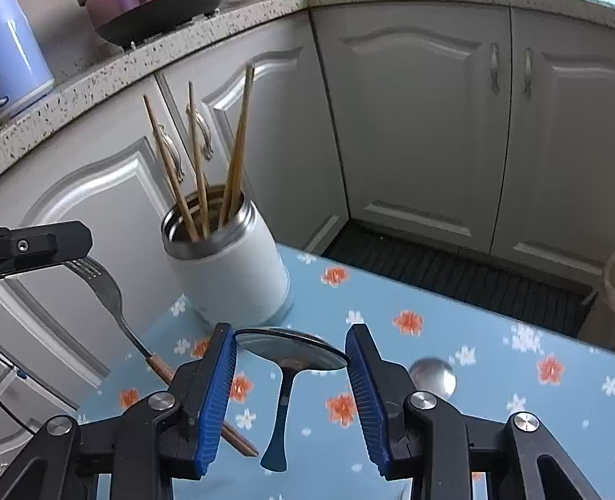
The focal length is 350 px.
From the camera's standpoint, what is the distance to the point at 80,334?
457mm

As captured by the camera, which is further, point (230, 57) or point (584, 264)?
point (584, 264)

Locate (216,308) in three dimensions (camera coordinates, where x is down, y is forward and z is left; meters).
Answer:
(0.053, 0.305, 0.081)

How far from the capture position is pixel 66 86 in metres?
0.373

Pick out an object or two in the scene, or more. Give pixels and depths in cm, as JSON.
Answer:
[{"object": "steel spoon", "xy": [290, 351], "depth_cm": 11.7}]

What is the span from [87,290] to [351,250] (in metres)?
0.801

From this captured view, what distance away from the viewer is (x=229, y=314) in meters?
0.311

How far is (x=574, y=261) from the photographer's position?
28.81 inches

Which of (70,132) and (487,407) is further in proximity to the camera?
(70,132)

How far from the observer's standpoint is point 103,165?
1.421 ft

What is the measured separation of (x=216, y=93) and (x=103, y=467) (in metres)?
0.611

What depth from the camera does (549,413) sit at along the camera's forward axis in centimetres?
22.2

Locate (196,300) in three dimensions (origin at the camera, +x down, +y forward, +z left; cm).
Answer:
(4.6, 30.6, 10.1)

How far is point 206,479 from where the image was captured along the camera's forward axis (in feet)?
0.792

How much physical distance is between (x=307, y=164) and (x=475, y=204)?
17.51 inches

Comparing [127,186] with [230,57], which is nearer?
[127,186]

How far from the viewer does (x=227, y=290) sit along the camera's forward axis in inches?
11.49

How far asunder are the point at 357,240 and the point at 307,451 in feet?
2.973
